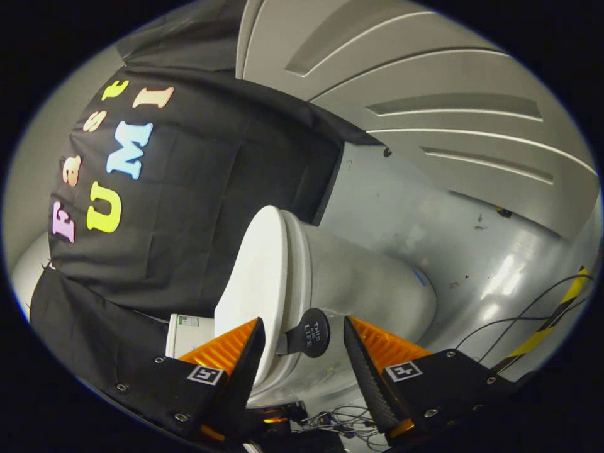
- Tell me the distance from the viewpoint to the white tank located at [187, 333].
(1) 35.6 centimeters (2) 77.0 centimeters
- 1
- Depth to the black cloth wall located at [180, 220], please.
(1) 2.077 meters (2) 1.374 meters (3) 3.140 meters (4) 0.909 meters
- 4
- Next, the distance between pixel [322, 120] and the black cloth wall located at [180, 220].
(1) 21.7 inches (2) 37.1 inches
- 2
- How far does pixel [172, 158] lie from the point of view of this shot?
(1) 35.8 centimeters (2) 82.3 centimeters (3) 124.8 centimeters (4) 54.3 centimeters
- 2
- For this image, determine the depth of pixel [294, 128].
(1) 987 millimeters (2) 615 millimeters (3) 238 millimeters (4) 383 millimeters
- 1
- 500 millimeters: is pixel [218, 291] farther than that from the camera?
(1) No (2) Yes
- 2
